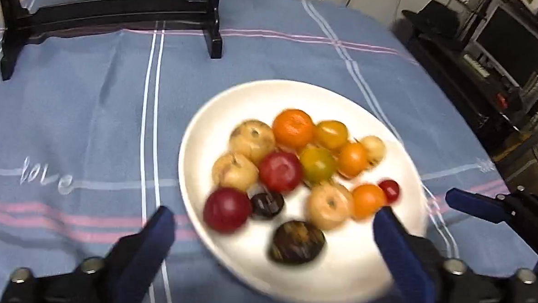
Q: If I put my fingers on the left side of the dark fruit @ (228, 208), from the camera's view, are they between the dark fruit @ (228, 208) and the monitor?
A: No.
Q: Suppose the picture is mirrored top-to-bottom. Is the monitor then to the left or right of the dark fruit @ (228, 208)?
A: Right.
Q: If a horizontal line sweeps up the photo from its bottom edge, which would it touch first, the dark fruit @ (228, 208) or the monitor?
A: The dark fruit.
